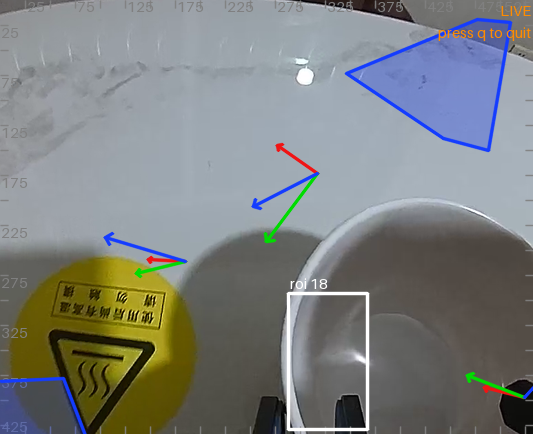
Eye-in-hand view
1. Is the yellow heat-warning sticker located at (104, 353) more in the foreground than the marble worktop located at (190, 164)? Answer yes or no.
yes
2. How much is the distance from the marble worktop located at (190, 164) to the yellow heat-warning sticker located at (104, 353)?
4.8 inches
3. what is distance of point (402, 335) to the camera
6.6 inches
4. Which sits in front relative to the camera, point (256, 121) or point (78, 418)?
point (78, 418)
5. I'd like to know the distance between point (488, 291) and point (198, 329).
5.3 inches
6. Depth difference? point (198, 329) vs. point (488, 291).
1.9 inches
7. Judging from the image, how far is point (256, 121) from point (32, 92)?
6.8 inches
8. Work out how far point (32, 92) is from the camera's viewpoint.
11.0 inches
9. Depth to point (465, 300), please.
6.2 inches
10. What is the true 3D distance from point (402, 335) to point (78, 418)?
6.1 inches
